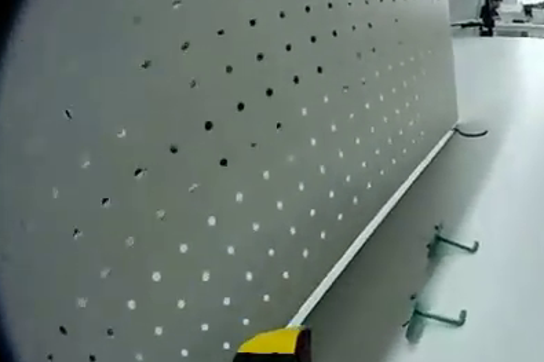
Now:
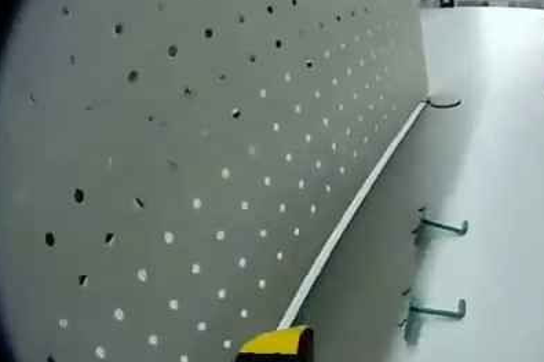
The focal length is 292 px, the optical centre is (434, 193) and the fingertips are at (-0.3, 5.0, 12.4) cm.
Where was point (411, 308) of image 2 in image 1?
[415, 312]
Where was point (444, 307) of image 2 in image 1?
[446, 314]
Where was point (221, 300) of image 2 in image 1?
[225, 307]
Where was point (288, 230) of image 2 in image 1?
[297, 251]
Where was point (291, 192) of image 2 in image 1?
[302, 217]
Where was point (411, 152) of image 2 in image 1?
[435, 176]
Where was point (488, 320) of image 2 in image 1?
[490, 328]
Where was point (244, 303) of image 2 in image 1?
[247, 313]
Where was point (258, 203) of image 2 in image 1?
[269, 225]
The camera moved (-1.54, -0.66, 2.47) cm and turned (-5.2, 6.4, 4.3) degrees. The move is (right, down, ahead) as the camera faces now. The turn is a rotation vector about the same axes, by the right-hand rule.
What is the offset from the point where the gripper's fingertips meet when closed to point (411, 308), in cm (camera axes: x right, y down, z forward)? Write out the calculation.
In image 1: (415, 312)
Lens distortion: small
With the camera's turn undone = (415, 312) rotated by (5.2, -6.4, -4.3) degrees = (391, 286)
Shift in y = 286 − 308 = -22 px
Pixels from centre = 286 − 193 = 93 px
Depth = (focal length × move down − pixels from centre × move ahead) / shift = (292 × (-0.66) − 93 × 2.47) / (-22) = (-192.72 − 229.71) / (-22) = -422.43 / (-22) = 19.2 cm
Right of the camera ≈ -1.6 cm
Down from the camera ≈ 8.1 cm
From the fingertips = (right, down, depth) − fingertips = (-1.6, 8.1, 19.2) − (-0.3, 5.0, 12.4) = (-1.3, 3.1, 6.8) cm
Between the fingers? no
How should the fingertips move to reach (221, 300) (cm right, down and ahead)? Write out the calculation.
In image 1: (225, 307)
Lens distortion: too large to triangulate
Estimated depth ≈ 13.4 cm
Right of the camera ≈ -13.0 cm
Down from the camera ≈ 6.6 cm
From the fingertips = (right, down, depth) − fingertips = (-13.0, 6.6, 13.4) − (-0.3, 5.0, 12.4) = (-12.7, 1.6, 1.0) cm
Between the fingers? no
